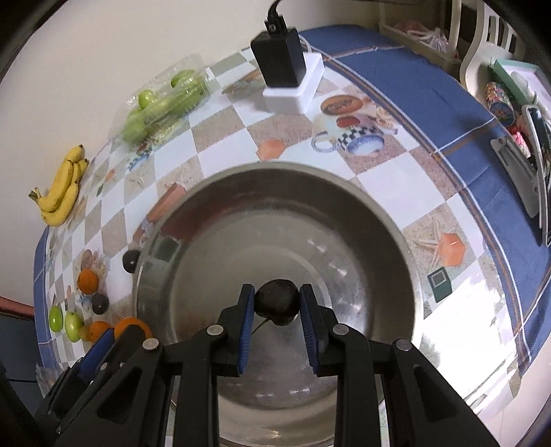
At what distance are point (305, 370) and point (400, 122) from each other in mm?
262

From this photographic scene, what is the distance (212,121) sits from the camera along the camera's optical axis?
246 mm

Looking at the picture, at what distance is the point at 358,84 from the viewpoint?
20.8 cm

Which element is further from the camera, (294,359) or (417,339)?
(294,359)

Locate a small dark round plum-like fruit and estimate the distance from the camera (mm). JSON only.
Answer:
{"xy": [276, 302], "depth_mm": 114}

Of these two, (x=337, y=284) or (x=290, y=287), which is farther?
(x=337, y=284)

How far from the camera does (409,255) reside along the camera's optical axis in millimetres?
116

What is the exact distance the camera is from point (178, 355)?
6.3 cm

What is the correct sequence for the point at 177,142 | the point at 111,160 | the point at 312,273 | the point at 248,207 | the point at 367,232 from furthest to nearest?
1. the point at 111,160
2. the point at 177,142
3. the point at 248,207
4. the point at 312,273
5. the point at 367,232

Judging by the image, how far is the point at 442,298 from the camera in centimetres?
12.6

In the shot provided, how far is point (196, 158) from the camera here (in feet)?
0.757

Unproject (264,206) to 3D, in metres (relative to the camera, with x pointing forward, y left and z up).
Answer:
(0.182, 0.009, 0.026)

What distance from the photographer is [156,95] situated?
28.2 centimetres

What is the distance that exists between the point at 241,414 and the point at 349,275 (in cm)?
15.3

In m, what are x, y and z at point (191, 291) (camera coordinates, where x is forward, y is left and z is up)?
(0.182, 0.077, -0.052)

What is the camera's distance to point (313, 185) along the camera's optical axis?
0.155 meters

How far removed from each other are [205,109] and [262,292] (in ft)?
0.917

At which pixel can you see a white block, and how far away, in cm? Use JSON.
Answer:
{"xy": [291, 98], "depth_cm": 19.3}

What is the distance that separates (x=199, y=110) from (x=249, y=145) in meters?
0.133
